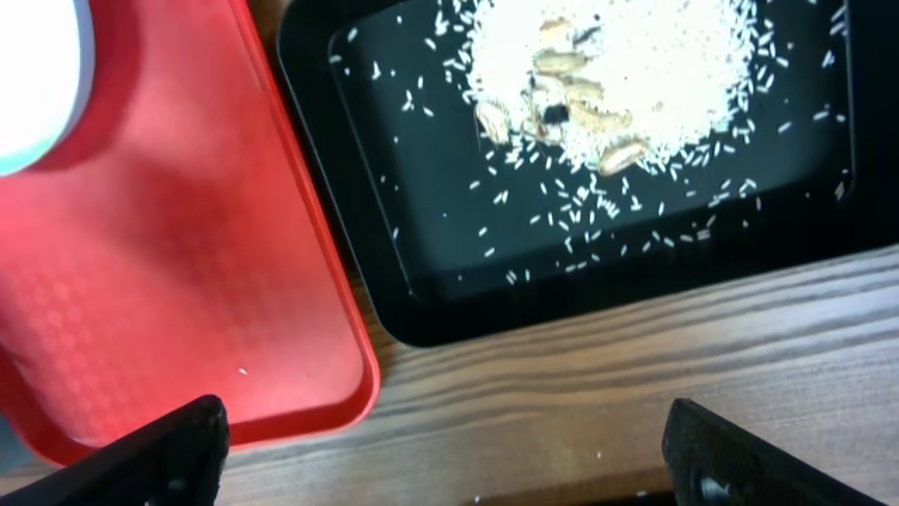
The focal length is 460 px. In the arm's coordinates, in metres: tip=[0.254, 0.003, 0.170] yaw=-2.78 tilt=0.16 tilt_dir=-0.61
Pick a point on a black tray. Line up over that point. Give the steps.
Black tray: at (395, 183)
Going straight down, the gripper lands at: (474, 223)
Offset right in the image: about -0.046 m
Offset up in the image: about 0.023 m
Image right, in the arm's axes = (cos(yaw), sin(yaw)) = (cos(-2.78), sin(-2.78)) = (-0.935, -0.354)
Image up, in the arm's axes = (-sin(yaw), cos(yaw)) = (0.354, -0.935)
Move = offset right * image right + offset up * image up = -0.046 * (-0.935, -0.354) + 0.023 * (0.354, -0.935) = (0.051, -0.005) m
Goal = tip + move = (0.254, 0.003) + (0.051, -0.005) = (0.305, -0.002) m
Distance to move = sqrt(0.051^2 + (-0.005)^2) = 0.051 m
Lined up to begin with (within 0.02 m)? 0.051 >= 0.02, so no
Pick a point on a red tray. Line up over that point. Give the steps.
Red tray: at (176, 295)
Going straight down, the gripper lands at: (474, 223)
Offset right in the image: about -0.199 m
Offset up in the image: about -0.056 m
Image right, in the arm's axes = (cos(yaw), sin(yaw)) = (cos(-2.78), sin(-2.78)) = (-0.935, -0.354)
Image up, in the arm's axes = (-sin(yaw), cos(yaw)) = (0.354, -0.935)
Move = offset right * image right + offset up * image up = -0.199 * (-0.935, -0.354) + (-0.056) * (0.354, -0.935) = (0.166, 0.123) m
Goal = tip + move = (0.254, 0.003) + (0.166, 0.123) = (0.420, 0.126) m
Distance to move = sqrt(0.166^2 + 0.123^2) = 0.207 m
Lined up to begin with (within 0.02 m)? 0.207 >= 0.02, so no
